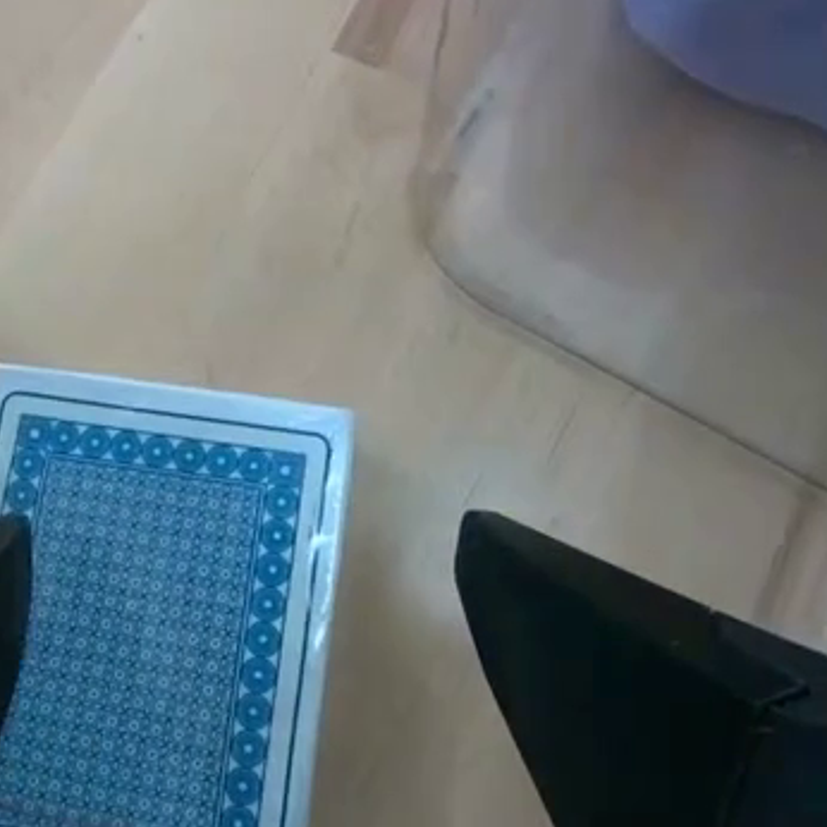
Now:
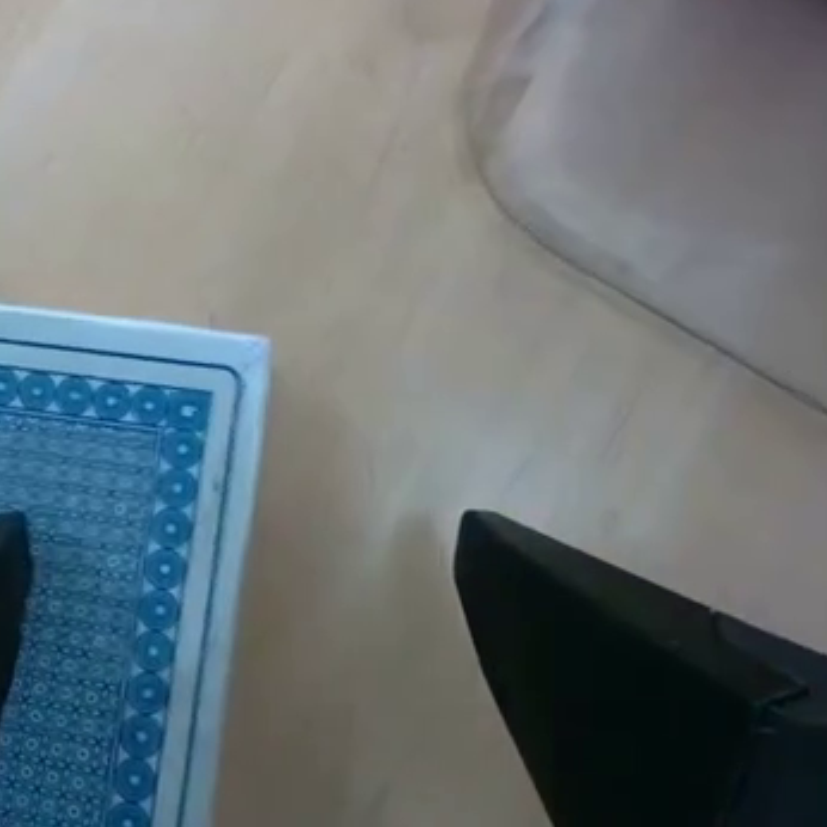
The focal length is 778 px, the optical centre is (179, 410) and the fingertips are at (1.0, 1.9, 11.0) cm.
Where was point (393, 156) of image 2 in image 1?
[355, 233]
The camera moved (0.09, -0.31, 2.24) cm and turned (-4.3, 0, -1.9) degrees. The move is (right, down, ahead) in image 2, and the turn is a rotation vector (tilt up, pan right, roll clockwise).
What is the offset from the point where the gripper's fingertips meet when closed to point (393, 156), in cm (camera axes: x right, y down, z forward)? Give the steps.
Same point in image 1: (355, 233)
Lens distortion: small
Corrected for the turn = (355, 233) rotated by (4.3, 0, 1.9) degrees = (365, 177)
Parallax in x = 365 - 393 = -28 px
Pixels from centre = 365 - 179 = 186 px
Depth = (focal length · move right - pixels from centre · move ahead) / parallax = (778 · 0.09 - 186 · 2.24) / (-28) = (70.02 - 416.64) / (-28) = -346.62 / (-28) = 12.4 cm
Right of the camera = (x - centre x) · depth / focal length = (393 - 179) · 12.4 / 778 = 3.4 cm
Down from the camera = (y - centre y) · depth / focal length = (156 - 410) · 12.4 / 778 = -4.0 cm
Offset = (right, down, depth) - fingertips = (3.4, -4.0, 12.4) - (1.0, 1.9, 11.0) = (2.4, -5.9, 1.4) cm
Between the fingers? no
